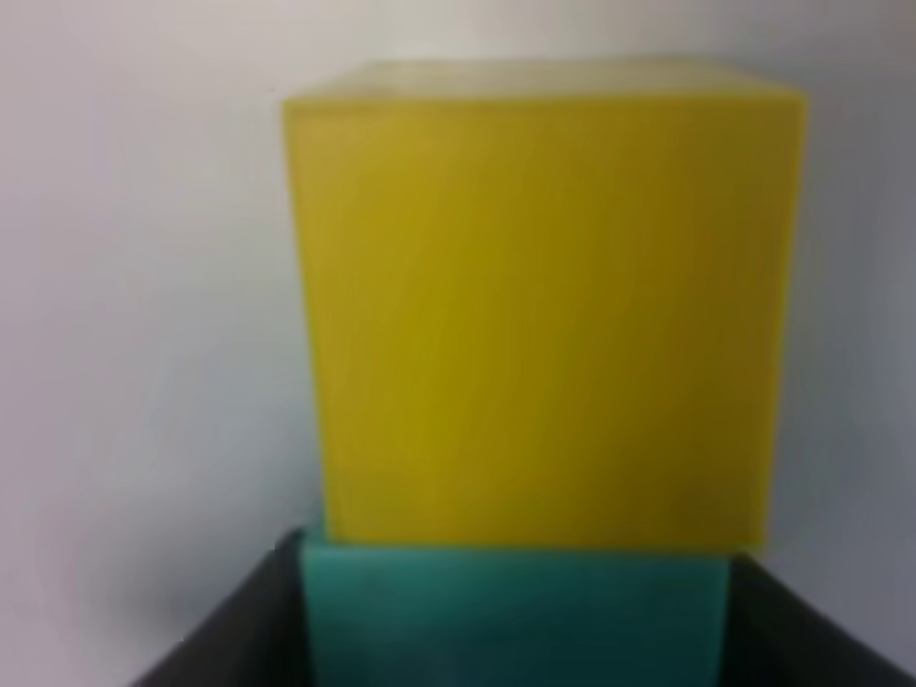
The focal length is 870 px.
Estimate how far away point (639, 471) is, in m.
0.090
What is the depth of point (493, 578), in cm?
9.5
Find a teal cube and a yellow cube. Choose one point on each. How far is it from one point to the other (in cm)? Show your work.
Teal cube: pixel (515, 616), depth ≈ 9.7 cm
Yellow cube: pixel (544, 299), depth ≈ 8.4 cm
Difference in the image plane ≈ 3.4 cm
Depth difference = 9.7 − 8.4 = 1.3 cm
Straight-line distance = √(difference in the image plane² + depth difference²) = √(3.4² + 1.3²) = 3.6 cm
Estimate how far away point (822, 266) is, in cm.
11.8
